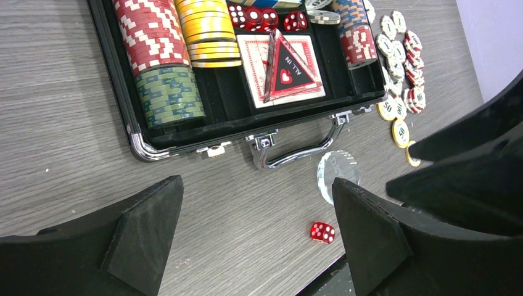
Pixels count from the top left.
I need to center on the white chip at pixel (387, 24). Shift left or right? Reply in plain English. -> To center on the white chip at pixel (387, 24), the arm must translate right.
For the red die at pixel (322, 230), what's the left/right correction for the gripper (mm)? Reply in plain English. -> The left-right offset of the red die at pixel (322, 230) with respect to the end effector is 65 millimeters right.
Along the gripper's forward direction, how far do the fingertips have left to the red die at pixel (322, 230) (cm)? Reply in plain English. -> In the pointing direction, the distance still to close between the jaws and the red die at pixel (322, 230) is 2.8 centimeters.
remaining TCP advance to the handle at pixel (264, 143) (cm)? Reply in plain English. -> Measured along the approach axis, the fingertips are short of the handle at pixel (264, 143) by 6.3 centimeters.
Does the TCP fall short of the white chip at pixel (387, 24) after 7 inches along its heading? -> Yes
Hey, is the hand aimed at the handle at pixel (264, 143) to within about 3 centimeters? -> No
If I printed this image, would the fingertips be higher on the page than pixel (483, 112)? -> No.
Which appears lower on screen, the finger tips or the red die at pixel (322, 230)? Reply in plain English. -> The red die at pixel (322, 230) is lower in the camera image.
